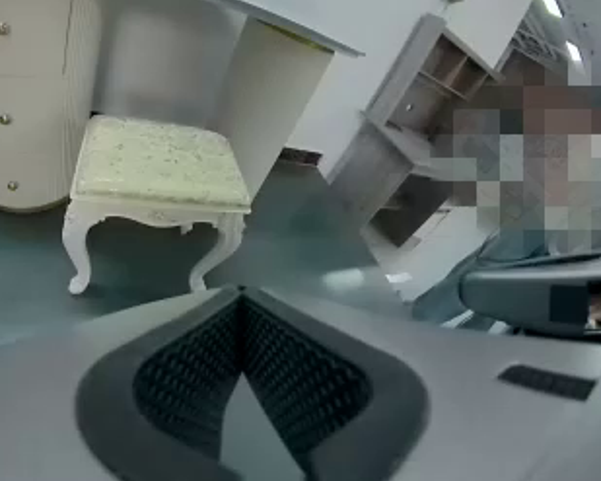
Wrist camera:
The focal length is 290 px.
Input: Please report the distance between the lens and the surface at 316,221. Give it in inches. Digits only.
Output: 54.2
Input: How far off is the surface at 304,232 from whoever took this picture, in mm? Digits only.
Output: 1284
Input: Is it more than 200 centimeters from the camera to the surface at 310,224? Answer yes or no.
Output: no
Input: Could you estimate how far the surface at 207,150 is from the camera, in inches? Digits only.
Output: 23.6
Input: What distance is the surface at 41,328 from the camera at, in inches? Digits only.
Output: 21.6
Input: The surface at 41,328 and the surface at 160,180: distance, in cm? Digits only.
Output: 48.9
